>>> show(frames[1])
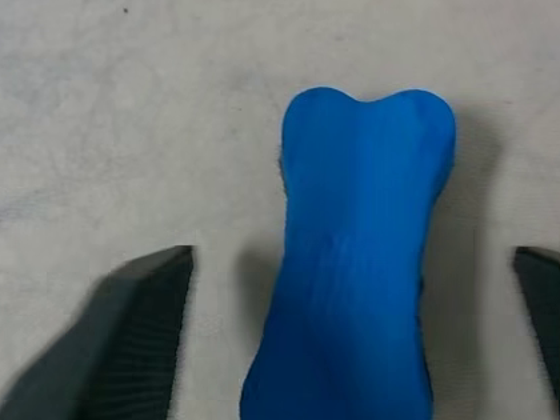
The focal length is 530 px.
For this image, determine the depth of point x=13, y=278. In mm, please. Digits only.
126
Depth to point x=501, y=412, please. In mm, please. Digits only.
101
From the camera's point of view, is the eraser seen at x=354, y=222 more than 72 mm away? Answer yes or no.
yes
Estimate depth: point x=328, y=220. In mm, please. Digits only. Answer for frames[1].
102
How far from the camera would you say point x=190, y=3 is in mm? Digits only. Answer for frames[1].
133
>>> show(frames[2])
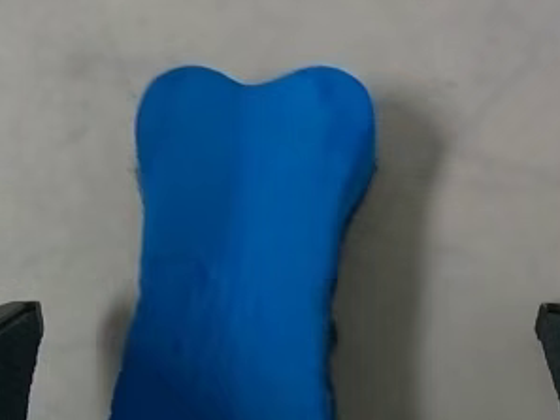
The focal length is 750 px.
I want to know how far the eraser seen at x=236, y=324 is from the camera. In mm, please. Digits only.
99
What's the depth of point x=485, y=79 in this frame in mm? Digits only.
124
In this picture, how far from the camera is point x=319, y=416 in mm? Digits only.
94
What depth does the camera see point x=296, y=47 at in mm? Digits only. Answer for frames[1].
127
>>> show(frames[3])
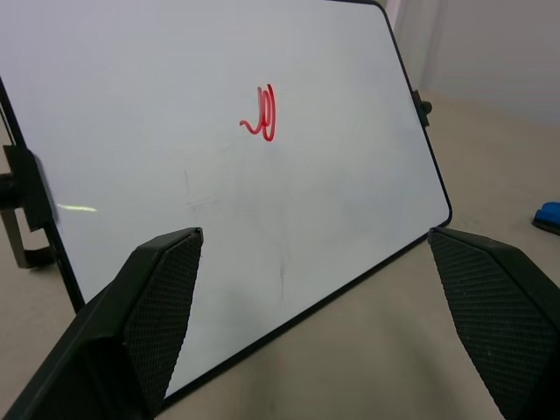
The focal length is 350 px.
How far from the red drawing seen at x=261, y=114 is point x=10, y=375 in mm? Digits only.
167
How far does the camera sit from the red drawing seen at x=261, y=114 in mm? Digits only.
196
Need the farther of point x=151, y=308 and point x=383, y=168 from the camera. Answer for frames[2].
point x=383, y=168
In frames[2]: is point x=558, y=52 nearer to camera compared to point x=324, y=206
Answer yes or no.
no
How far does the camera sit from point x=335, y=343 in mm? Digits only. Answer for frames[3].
182
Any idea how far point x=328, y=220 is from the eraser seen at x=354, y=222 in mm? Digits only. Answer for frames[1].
5
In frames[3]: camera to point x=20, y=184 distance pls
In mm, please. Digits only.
123
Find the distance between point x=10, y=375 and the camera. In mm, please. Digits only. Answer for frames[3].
138
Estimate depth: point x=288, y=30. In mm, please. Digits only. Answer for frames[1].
128
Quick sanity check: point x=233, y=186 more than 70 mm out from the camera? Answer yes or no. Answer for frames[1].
yes
